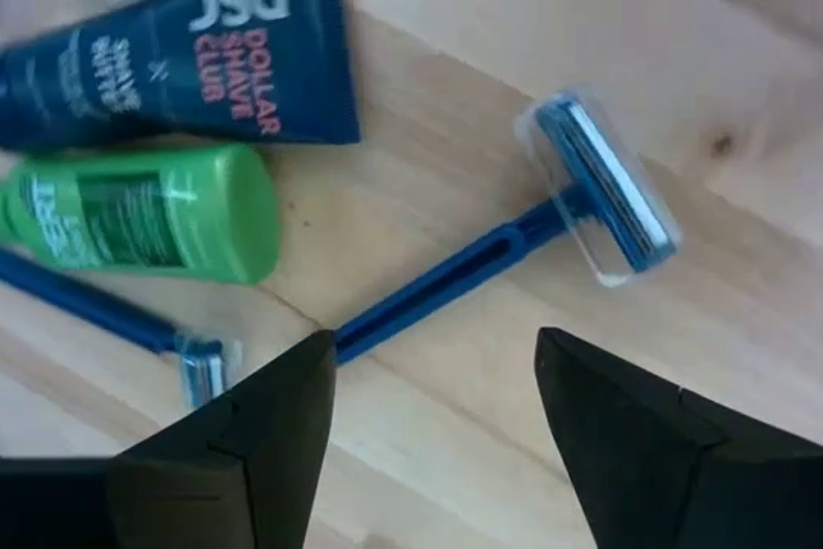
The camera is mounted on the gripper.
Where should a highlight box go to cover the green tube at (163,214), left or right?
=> Left
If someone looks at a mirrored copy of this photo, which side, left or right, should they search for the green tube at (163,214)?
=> Right
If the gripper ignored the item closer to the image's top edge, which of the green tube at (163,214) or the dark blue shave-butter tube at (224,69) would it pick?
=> The green tube
